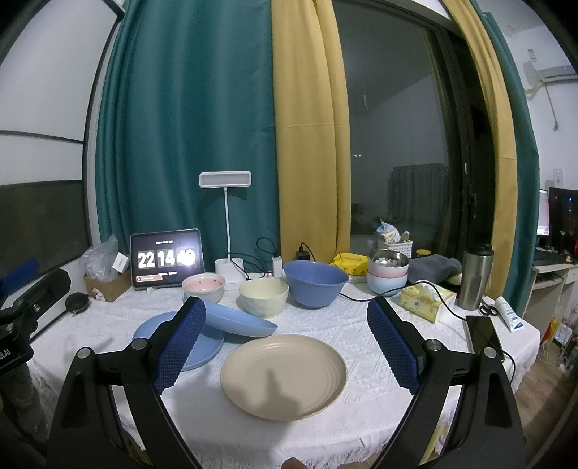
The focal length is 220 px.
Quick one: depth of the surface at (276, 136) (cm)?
Approximately 65.6 centimeters.
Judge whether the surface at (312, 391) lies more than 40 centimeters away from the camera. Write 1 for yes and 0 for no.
0
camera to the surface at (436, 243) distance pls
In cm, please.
Roughly 128.1 centimeters.
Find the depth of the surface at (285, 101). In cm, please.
About 60.0 centimeters from the camera.
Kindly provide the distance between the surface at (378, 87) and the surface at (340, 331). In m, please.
They're about 1.106 meters apart.
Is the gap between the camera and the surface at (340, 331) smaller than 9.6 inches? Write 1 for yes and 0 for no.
0
